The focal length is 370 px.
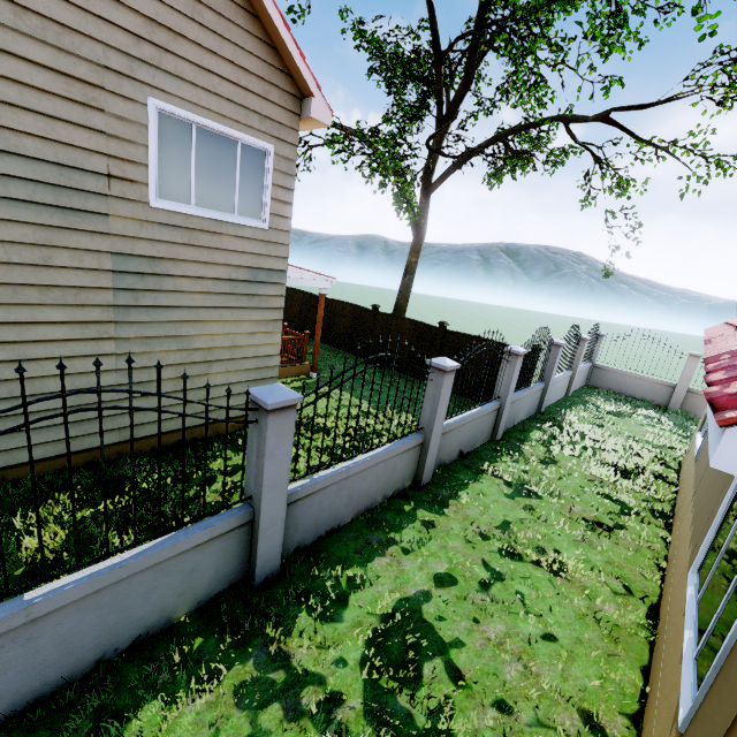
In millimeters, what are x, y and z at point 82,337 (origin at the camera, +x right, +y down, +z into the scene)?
(-4095, -437, 5273)

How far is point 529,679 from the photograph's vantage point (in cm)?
372

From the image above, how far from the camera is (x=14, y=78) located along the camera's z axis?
4.12 m

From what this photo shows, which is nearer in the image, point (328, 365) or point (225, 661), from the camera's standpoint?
point (225, 661)

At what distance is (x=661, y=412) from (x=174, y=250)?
643 inches

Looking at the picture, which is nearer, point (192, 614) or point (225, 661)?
point (225, 661)

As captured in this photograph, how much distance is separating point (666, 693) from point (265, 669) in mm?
3515

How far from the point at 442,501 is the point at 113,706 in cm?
481

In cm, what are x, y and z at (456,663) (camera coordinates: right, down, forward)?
(90, 302, 377)

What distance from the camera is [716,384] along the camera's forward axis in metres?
2.05

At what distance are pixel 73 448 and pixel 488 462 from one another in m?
7.58

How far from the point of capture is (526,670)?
3.81 metres

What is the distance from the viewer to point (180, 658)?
3.43 m

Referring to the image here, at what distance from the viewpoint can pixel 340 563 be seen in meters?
4.77

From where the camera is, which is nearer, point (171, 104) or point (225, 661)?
point (225, 661)

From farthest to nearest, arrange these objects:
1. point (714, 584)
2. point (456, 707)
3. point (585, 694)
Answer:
point (585, 694) → point (456, 707) → point (714, 584)

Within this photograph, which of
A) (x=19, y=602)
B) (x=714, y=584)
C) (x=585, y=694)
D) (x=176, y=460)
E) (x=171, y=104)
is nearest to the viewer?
(x=19, y=602)

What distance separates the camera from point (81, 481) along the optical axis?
17.8 ft

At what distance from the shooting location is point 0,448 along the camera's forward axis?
497cm

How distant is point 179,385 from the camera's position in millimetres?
6512

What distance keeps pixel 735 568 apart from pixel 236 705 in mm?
4155

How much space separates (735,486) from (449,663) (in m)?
3.28

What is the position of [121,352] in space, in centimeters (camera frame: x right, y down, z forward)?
(-382, -24, 570)
